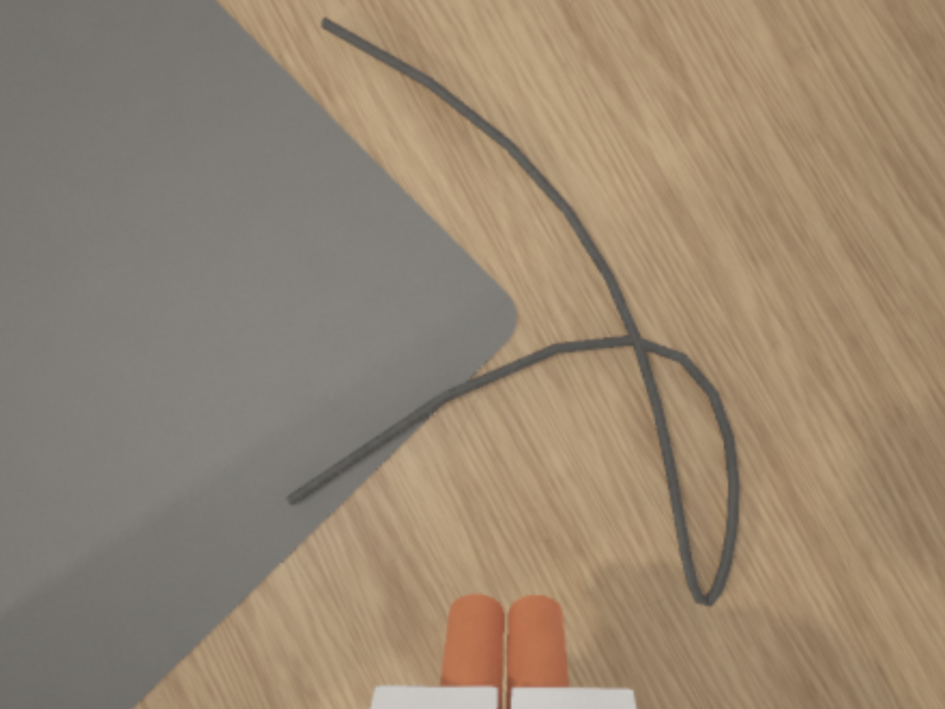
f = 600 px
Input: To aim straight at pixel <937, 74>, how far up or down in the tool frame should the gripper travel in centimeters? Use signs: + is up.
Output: 11.5
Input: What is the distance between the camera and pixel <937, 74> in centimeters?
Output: 22.7
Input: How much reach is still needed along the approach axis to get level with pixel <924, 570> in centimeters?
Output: 5.8
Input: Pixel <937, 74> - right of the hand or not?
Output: Yep.
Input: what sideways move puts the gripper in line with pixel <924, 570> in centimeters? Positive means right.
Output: 14.6
